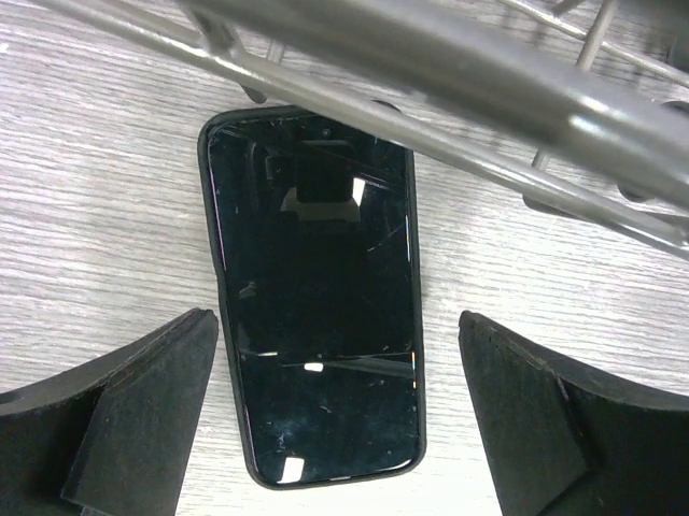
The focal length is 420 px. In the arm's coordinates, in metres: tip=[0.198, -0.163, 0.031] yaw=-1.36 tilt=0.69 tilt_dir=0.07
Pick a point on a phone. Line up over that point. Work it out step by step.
Phone: pixel (309, 198)
Where the gripper would land: (332, 300)
Gap right in the image ≈ -0.008 m
Gap up in the image ≈ 0.040 m
Image right, in the arm's axes = (cos(yaw), sin(yaw)) = (cos(-1.36), sin(-1.36)) = (0.209, -0.978)
Image up, in the arm's axes = (-sin(yaw), cos(yaw)) = (0.978, 0.209)
Move = gap right × image right + gap up × image up = -0.008 × (0.209, -0.978) + 0.040 × (0.978, 0.209) = (0.037, 0.016) m
New position = tip + move = (0.198, -0.163) + (0.037, 0.016) = (0.235, -0.147) m
Distance to move = √(0.037² + 0.016²) = 0.040 m
Already lined up (within 0.02 m)? 0.040 ≥ 0.02, so no
